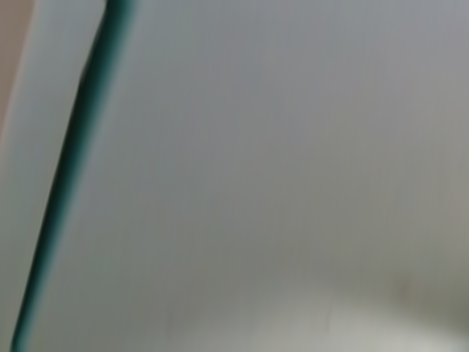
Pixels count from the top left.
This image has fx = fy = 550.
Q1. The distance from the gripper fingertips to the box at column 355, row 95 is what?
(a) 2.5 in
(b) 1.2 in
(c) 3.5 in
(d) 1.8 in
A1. d

